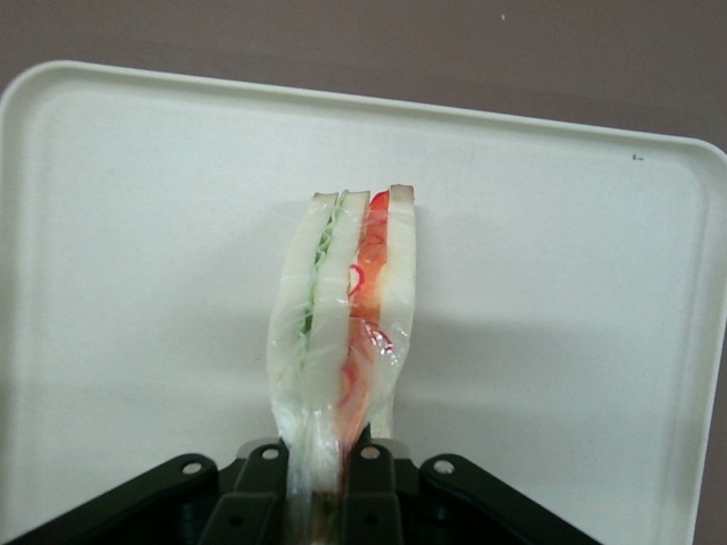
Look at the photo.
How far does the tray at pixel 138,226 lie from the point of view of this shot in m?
The tray at pixel 138,226 sits about 0.223 metres away.
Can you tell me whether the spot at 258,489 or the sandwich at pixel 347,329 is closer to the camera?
The nearer one is the spot at 258,489.
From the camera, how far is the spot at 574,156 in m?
I'd say 0.235 metres.
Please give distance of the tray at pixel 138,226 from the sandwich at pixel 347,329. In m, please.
About 0.147 metres, straight-line.
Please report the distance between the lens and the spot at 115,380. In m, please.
Estimated at 0.227 metres.
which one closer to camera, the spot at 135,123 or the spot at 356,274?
Looks like the spot at 356,274.
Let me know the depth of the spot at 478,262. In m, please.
0.235 metres or so.
